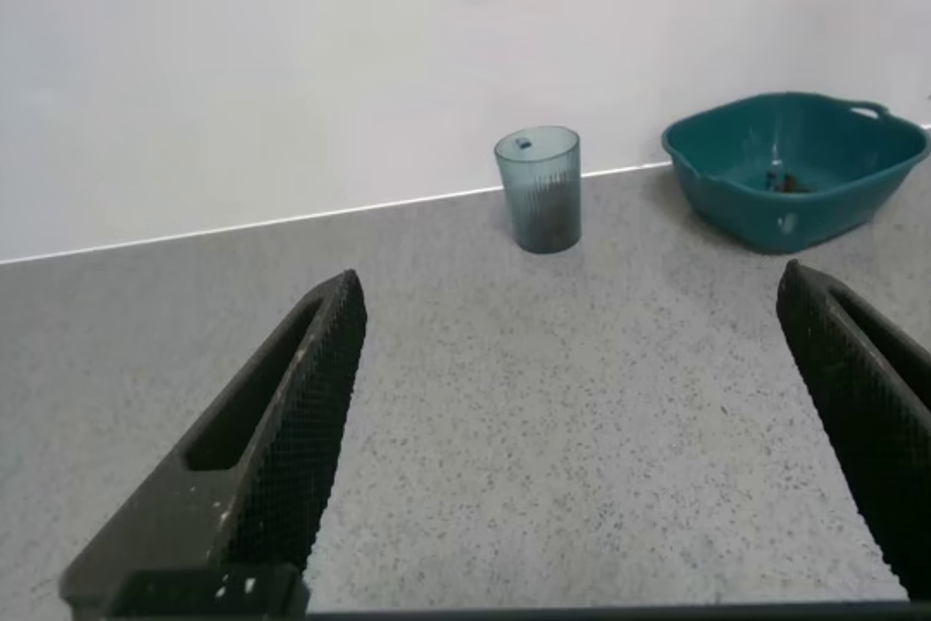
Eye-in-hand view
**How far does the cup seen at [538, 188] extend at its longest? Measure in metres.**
About 0.130 m

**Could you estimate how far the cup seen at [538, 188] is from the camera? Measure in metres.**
About 0.532 m

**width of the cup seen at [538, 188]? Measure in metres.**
About 0.075 m

